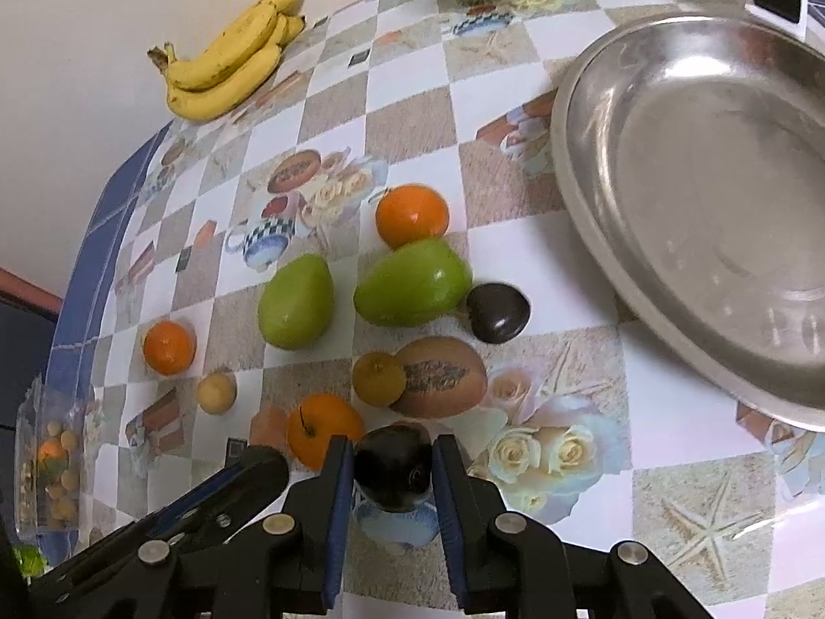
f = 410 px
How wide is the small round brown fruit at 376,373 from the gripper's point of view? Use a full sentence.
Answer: A grasp on the small round brown fruit at 376,373 requires a jaw opening of about 2.4 cm.
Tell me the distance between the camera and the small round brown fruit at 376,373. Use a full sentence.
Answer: From where the picture was taken, the small round brown fruit at 376,373 is about 17.9 cm away.
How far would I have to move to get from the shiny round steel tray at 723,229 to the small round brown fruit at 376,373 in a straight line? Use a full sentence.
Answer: The actual distance between the shiny round steel tray at 723,229 and the small round brown fruit at 376,373 is close to 17.8 cm.
